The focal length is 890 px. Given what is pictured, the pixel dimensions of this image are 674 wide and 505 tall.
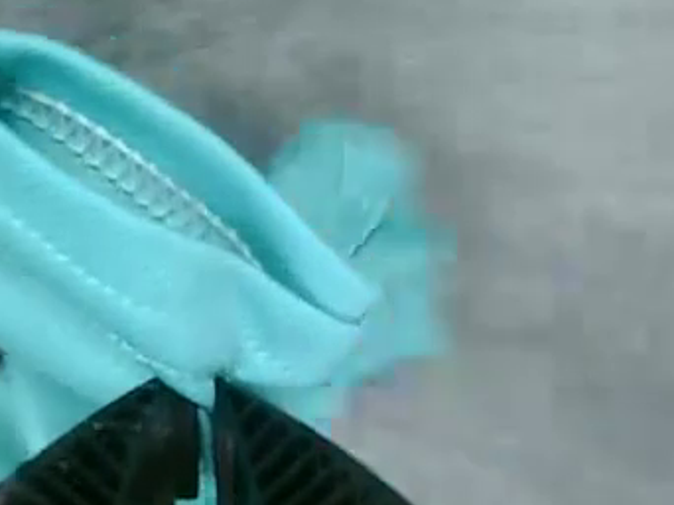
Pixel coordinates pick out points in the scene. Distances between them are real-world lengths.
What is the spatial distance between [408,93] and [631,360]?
8.7 cm

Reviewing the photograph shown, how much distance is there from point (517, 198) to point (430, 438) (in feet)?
0.206

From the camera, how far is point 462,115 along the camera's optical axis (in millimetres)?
203

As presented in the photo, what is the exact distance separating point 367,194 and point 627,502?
0.111 metres

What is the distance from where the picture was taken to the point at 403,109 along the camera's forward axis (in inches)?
7.90

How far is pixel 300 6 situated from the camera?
0.192 metres

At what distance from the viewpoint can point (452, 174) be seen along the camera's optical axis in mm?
206

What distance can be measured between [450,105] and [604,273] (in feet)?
0.182

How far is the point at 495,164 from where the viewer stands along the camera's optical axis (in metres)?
0.207

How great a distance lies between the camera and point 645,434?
232 millimetres

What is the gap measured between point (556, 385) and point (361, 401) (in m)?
0.048

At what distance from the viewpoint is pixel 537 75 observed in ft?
0.666

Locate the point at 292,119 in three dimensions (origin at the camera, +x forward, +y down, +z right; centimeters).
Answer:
(19.8, -2.9, -1.0)

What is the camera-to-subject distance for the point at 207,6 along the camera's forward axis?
0.189 meters

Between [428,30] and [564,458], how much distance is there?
0.366ft

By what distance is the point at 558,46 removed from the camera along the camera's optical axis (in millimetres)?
202

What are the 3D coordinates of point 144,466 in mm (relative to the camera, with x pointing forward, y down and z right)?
(111, 27, -24)

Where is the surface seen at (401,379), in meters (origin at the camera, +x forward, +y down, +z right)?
(0.218, 0.031, 0.015)
